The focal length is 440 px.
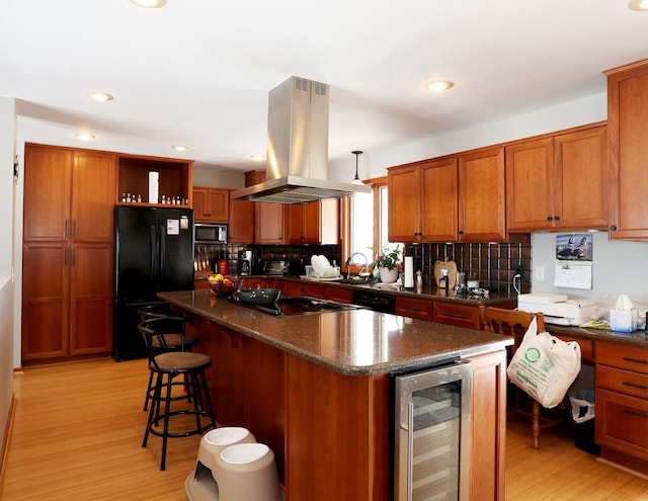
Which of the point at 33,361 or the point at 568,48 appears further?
the point at 33,361

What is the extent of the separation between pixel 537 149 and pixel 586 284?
3.58ft

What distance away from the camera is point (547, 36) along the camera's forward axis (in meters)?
2.42

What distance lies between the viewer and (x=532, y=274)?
3.74 meters

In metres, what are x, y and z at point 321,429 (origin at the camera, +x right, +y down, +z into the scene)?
(-0.01, 0.73, 1.80)

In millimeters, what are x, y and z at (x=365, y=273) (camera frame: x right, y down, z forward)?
(503, 286, 5457)

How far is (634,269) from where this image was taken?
122 inches

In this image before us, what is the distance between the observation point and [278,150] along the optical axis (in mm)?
3184

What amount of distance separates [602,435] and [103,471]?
298cm

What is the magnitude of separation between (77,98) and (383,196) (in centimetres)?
329

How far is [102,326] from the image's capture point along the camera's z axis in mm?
5145

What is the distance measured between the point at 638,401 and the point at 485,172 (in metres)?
1.99

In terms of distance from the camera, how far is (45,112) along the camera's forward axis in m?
3.83

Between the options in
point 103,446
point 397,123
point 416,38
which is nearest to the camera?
point 416,38

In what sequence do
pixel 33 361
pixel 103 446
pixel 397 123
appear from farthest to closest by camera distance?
pixel 33 361, pixel 397 123, pixel 103 446

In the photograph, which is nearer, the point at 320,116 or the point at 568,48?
the point at 568,48

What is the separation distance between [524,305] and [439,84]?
1.71m

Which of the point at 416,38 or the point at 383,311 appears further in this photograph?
the point at 383,311

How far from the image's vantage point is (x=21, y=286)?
4730 millimetres

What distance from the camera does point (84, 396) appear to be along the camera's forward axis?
12.9 feet

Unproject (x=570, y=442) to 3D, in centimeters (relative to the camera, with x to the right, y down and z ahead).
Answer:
(166, 130, 300)

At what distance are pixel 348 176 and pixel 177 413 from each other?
12.3ft

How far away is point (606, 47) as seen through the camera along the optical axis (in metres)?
2.52
